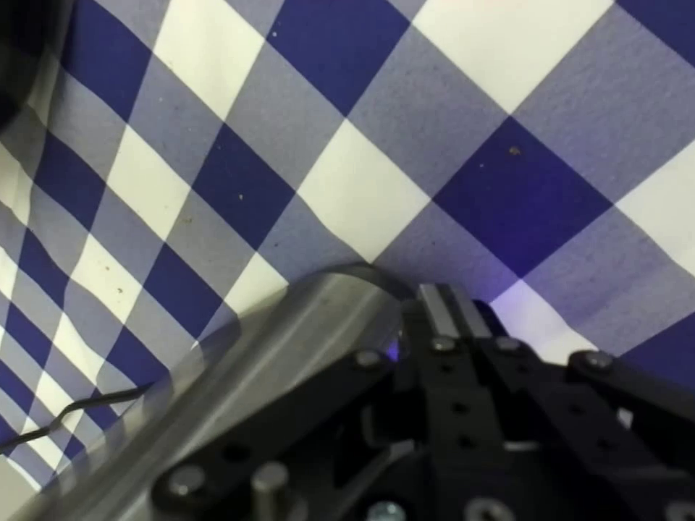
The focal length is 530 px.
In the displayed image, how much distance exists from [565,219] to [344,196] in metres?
0.088

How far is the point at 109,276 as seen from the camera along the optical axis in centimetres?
32.9

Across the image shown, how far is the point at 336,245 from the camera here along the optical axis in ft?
0.788

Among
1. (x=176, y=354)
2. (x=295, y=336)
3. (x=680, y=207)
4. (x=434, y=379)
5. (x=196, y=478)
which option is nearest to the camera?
(x=196, y=478)

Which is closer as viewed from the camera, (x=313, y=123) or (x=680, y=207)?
(x=680, y=207)

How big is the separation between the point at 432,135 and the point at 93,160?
0.192 meters

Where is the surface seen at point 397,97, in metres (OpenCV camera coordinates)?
(0.019, -0.061, 0.199)

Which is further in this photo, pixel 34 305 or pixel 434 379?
pixel 34 305

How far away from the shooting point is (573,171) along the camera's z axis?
0.600 feet

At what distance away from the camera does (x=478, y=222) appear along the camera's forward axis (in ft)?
0.675

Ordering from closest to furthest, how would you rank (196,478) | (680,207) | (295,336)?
(196,478) < (680,207) < (295,336)

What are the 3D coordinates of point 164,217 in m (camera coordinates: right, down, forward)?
(-0.098, -0.023, 0.283)

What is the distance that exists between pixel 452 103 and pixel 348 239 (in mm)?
75

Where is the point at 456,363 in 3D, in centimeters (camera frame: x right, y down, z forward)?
(2.5, 2.4, 12.1)

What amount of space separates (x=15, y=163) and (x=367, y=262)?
23.6 cm

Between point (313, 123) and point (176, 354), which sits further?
point (176, 354)

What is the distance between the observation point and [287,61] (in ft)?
0.698

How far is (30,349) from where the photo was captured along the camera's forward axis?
0.421m

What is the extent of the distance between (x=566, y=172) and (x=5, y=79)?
249 mm

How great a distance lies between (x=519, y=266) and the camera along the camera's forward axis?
8.10 inches

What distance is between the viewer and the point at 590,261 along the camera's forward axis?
0.633 ft

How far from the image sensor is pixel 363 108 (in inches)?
8.16

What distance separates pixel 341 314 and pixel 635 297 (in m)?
0.108
